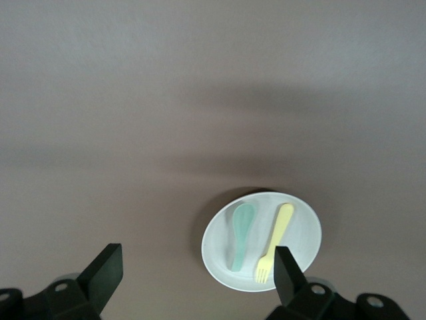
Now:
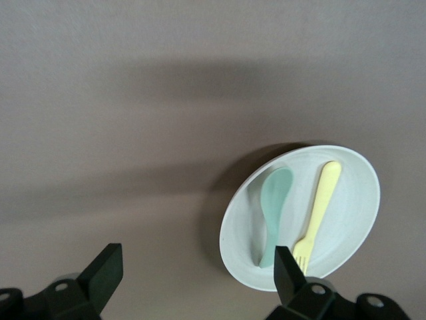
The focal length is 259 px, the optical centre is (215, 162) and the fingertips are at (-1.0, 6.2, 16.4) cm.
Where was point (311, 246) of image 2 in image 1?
[271, 262]
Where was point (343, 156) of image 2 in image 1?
[296, 201]
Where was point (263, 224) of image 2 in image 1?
[235, 240]
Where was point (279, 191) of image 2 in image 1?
[247, 218]
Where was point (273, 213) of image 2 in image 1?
[242, 233]
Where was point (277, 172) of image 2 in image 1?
[244, 205]
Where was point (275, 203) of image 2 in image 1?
[244, 226]
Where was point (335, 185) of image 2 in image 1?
[289, 220]
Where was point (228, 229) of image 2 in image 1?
[209, 238]
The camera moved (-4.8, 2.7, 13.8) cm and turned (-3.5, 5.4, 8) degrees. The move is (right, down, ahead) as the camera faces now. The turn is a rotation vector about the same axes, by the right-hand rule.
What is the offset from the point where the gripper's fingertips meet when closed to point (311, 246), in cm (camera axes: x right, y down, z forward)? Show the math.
Match in image 1: (271, 262)
Lens distortion: small
Without the rotation = (271, 262) rotated by (3.5, -5.4, -8) degrees = (257, 236)
Disparity in x = 257 − 311 = -54 px
Pixels from centre = 257 − 215 = 42 px
Depth = (focal length × move right − pixels from centre × move ahead) / disparity = (259 × (-4.8) − 42 × 13.8) / (-54) = (-1243.2 − 579.6) / (-54) = -1822.8 / (-54) = 33.8 cm
Right of the camera ≈ 12.7 cm
Down from the camera ≈ 10.9 cm
From the fingertips = (right, down, depth) − fingertips = (12.7, 10.9, 33.8) − (-1.0, 6.2, 16.4) = (13.7, 4.7, 17.4) cm
Would the fingertips close on that exact spot? no
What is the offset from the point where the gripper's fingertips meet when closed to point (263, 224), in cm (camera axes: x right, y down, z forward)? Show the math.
Match in image 1: (235, 240)
Lens distortion: small
Without the rotation = (235, 240) rotated by (3.5, -5.4, -8) degrees = (220, 221)
Disparity in x = 220 − 263 = -43 px
Pixels from centre = 220 − 215 = 5 px
Depth = (focal length × move right − pixels from centre × move ahead) / disparity = (259 × (-4.8) − 5 × 13.8) / (-43) = (-1243.2 − 69) / (-43) = -1312.2 / (-43) = 30.5 cm
Right of the camera = (x − centre x) × depth / focal length = (263 − 215) × 30.5 / 259 = 5.7 cm
Down from the camera = (y − centre y) × depth / focal length = (224 − 162) × 30.5 / 259 = 7.3 cm
From the fingertips = (right, down, depth) − fingertips = (5.7, 7.3, 30.5) − (-1.0, 6.2, 16.4) = (6.7, 1.1, 14.1) cm
Would the fingertips close on that exact spot? no
